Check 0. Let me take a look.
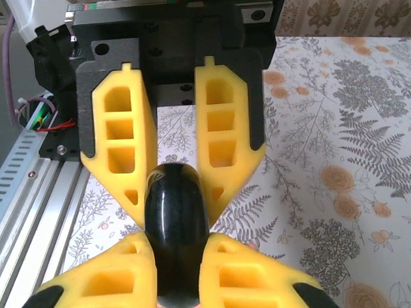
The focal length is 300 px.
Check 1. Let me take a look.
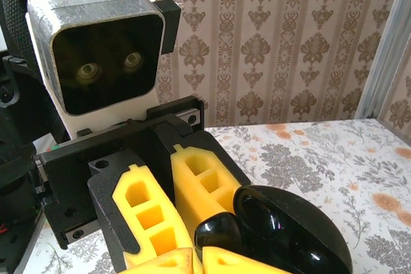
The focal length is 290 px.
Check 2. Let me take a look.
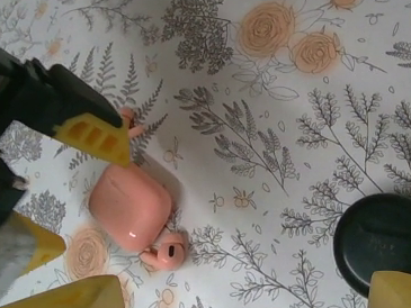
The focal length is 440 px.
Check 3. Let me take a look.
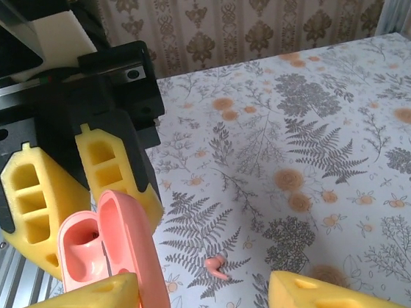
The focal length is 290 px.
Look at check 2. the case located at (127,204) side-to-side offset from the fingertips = Left 69 mm
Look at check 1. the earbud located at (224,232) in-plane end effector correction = Right 9 mm, up 2 mm
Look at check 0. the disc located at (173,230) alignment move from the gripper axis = Left 1 mm, up 14 mm
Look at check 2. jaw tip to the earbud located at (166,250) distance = 171 mm
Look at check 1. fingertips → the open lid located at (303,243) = 34 mm
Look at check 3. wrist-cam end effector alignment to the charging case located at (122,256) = Left 29 mm, up 1 mm
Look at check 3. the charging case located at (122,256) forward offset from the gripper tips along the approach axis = 13 mm
